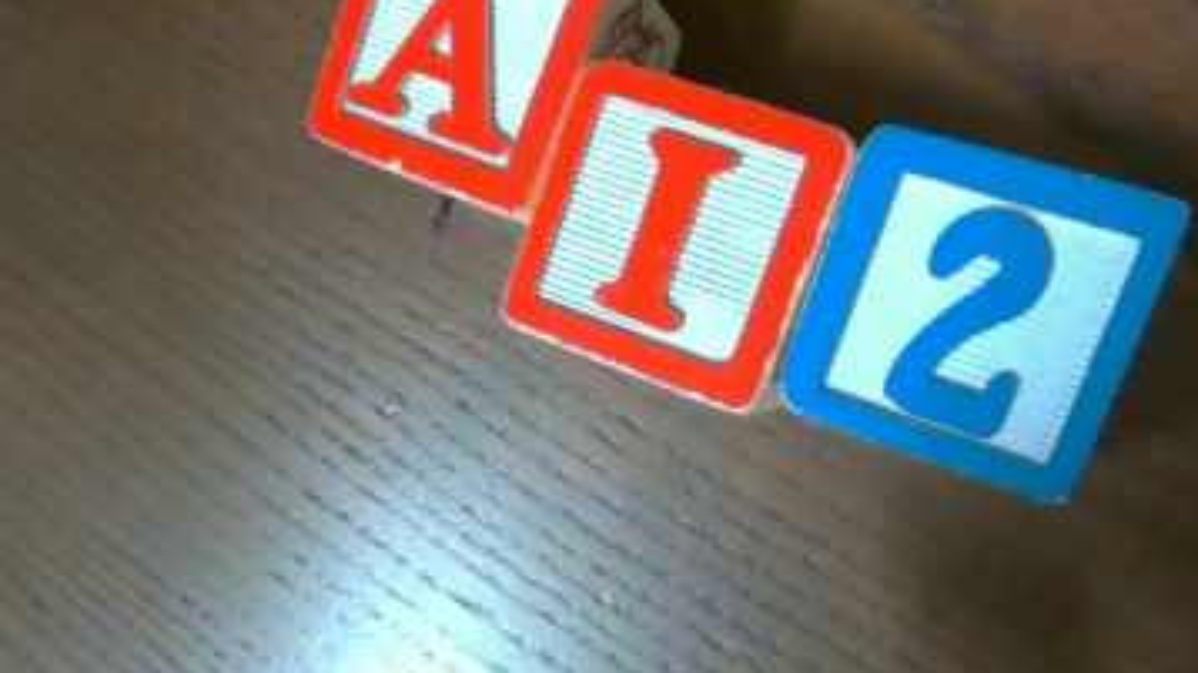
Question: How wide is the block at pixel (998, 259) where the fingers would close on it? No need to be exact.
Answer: It's about 3 centimetres across.

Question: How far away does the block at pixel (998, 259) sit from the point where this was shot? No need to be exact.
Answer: The depth is 10 centimetres.

